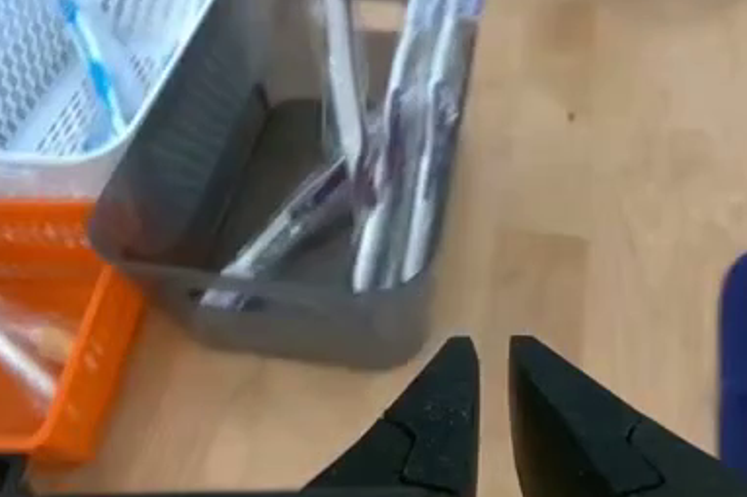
Would rotating the camera to the right push the grey bin @ (221, 154) further from the centre of view? yes
Which vertical edge of the frame is not the closest one to the grey bin @ (221, 154), left or right? right
